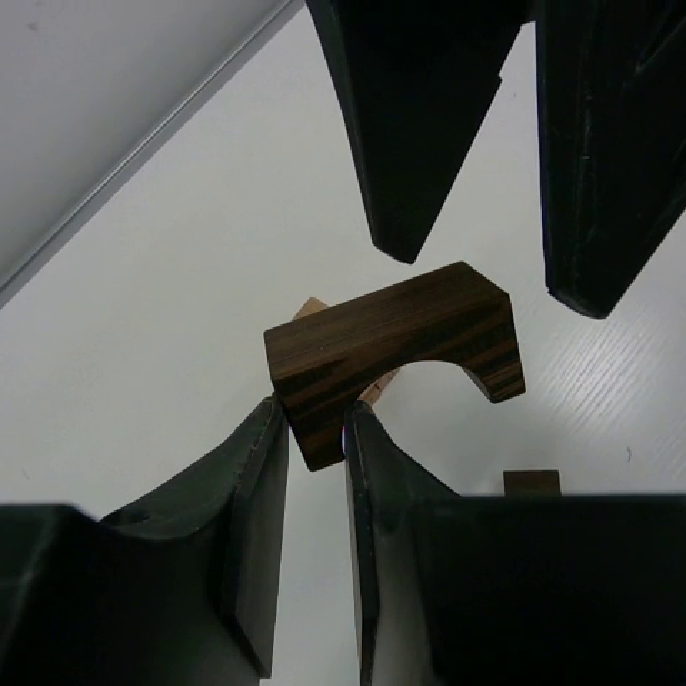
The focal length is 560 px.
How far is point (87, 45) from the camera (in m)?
0.598
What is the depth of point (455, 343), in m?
0.134
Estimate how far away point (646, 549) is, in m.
0.033
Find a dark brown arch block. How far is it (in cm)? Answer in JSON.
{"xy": [445, 315], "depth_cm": 13.1}
